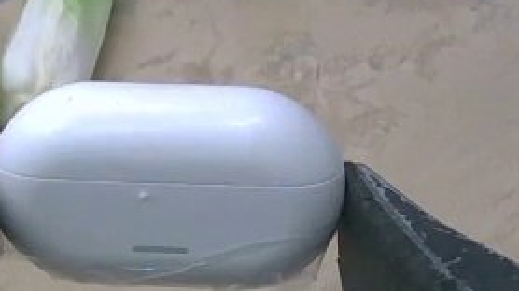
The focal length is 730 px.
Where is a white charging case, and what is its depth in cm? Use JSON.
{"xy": [126, 183], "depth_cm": 12.8}
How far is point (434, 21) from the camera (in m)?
0.627
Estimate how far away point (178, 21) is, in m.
0.703
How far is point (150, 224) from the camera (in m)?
0.129
